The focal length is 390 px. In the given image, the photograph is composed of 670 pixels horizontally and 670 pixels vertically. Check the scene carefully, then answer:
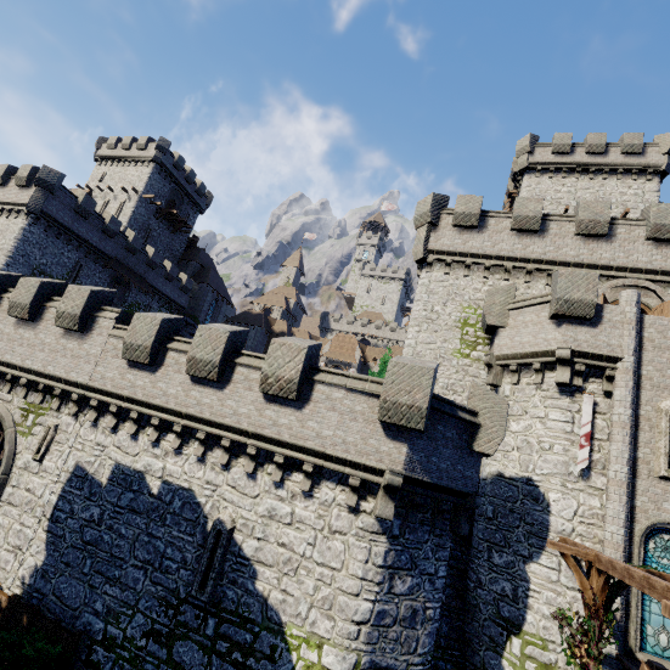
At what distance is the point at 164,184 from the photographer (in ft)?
163

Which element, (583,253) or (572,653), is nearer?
(572,653)

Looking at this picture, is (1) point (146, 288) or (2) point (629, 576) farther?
(1) point (146, 288)

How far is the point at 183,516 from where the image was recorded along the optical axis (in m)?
12.7

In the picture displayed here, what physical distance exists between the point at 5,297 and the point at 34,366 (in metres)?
4.47

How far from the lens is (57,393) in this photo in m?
15.3

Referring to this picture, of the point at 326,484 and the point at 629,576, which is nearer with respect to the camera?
the point at 629,576

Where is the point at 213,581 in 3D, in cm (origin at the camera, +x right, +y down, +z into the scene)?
(-369, 749, 1166)

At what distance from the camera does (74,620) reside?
40.6 feet

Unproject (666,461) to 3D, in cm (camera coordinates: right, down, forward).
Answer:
(1115, 426, 1329)

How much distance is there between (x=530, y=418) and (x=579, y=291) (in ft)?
17.3

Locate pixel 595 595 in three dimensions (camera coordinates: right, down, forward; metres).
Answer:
(6.45, 6.46, 9.73)

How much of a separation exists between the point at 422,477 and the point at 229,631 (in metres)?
7.20

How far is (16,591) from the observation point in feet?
43.4

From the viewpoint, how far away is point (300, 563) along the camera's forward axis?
11.4 m

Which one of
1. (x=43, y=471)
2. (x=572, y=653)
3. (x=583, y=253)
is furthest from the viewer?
(x=583, y=253)

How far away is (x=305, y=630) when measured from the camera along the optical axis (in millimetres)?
10735

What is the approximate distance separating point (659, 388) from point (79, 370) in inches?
859

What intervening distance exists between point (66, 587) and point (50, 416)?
6.31 meters

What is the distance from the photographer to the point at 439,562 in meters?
12.0

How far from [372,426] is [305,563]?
4436 millimetres

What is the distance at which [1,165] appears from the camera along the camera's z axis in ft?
105

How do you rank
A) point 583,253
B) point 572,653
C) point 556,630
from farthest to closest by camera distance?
point 583,253, point 556,630, point 572,653
